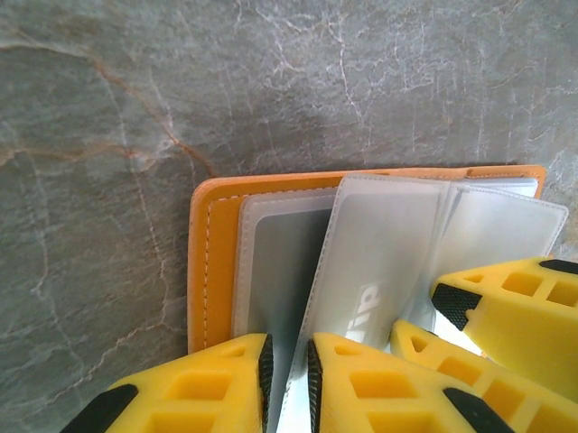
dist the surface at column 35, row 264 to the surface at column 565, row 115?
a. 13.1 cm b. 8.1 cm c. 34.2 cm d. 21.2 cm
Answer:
d. 21.2 cm
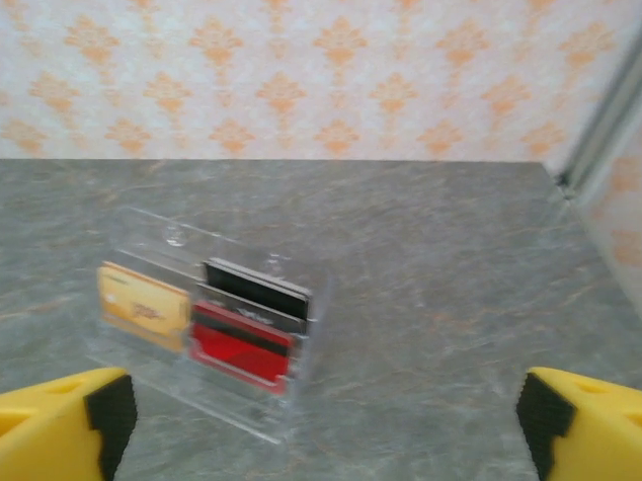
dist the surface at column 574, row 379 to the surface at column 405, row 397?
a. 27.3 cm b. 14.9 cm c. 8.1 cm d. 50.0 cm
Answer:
a. 27.3 cm
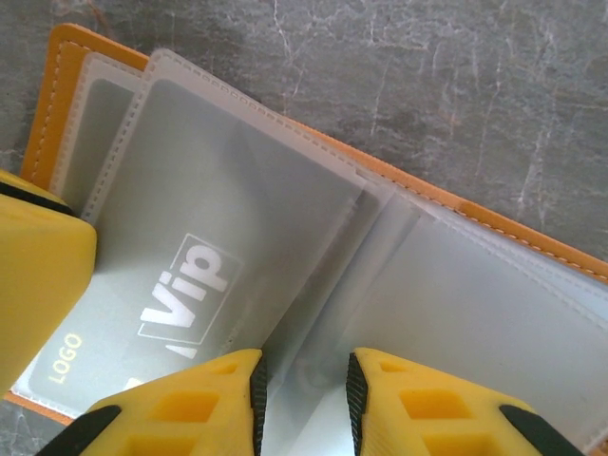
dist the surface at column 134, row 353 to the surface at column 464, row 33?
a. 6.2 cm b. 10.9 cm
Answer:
b. 10.9 cm
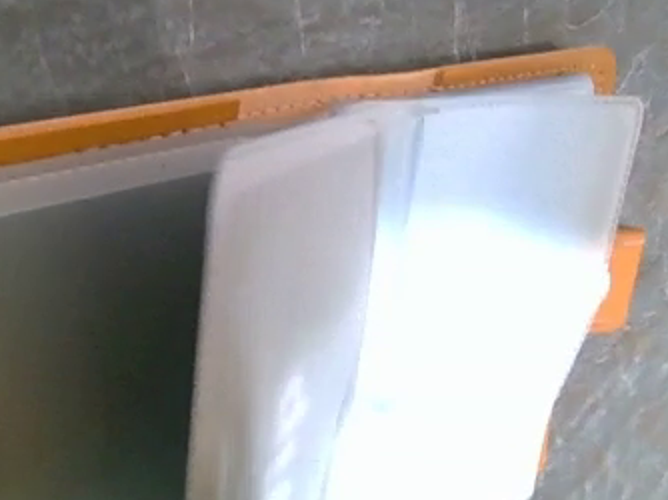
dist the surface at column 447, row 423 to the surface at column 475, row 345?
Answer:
1.5 cm
